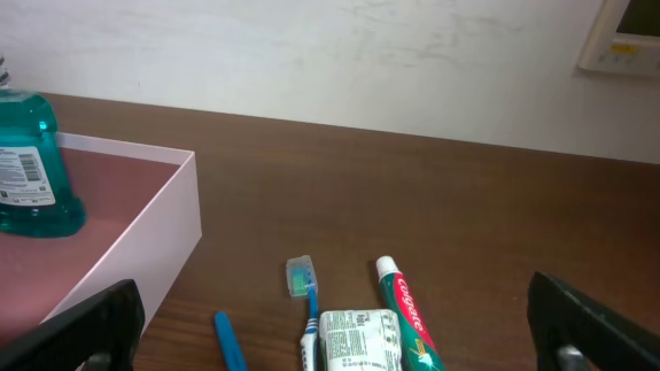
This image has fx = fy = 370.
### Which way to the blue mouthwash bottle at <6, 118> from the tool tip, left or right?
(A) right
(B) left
(B)

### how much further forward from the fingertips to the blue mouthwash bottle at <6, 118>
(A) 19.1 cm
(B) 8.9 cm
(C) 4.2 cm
(A)

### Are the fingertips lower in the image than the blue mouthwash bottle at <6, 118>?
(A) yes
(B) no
(A)

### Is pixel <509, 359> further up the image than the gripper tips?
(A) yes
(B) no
(B)

